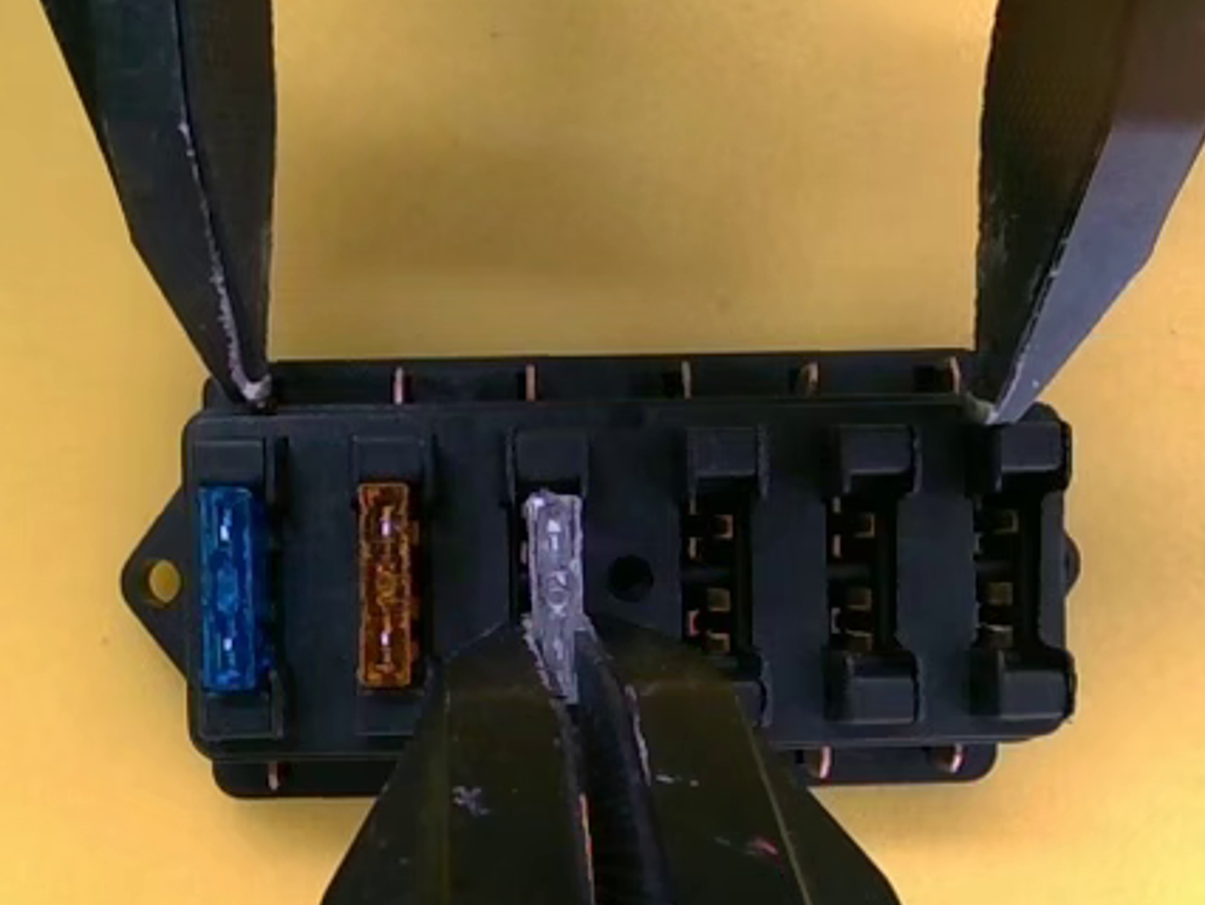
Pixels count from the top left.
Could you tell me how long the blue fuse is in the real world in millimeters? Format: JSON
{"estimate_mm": 20}
